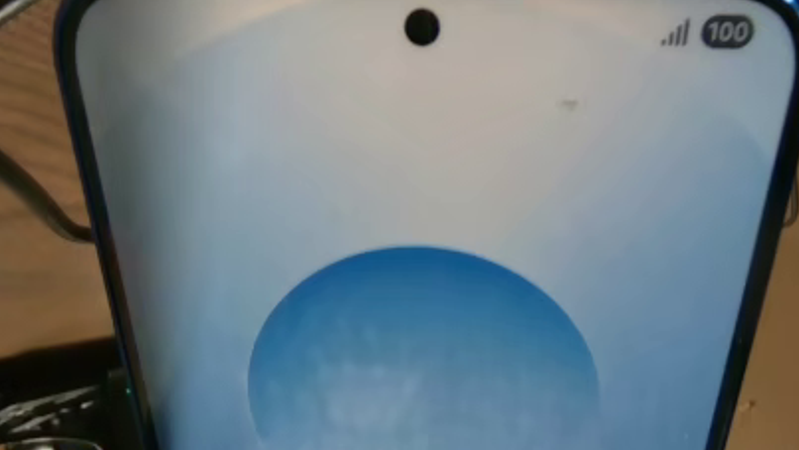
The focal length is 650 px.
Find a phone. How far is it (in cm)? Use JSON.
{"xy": [439, 171], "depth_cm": 7.1}
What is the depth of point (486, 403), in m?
0.082
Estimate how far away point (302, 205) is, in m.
0.073
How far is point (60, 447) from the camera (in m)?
0.445
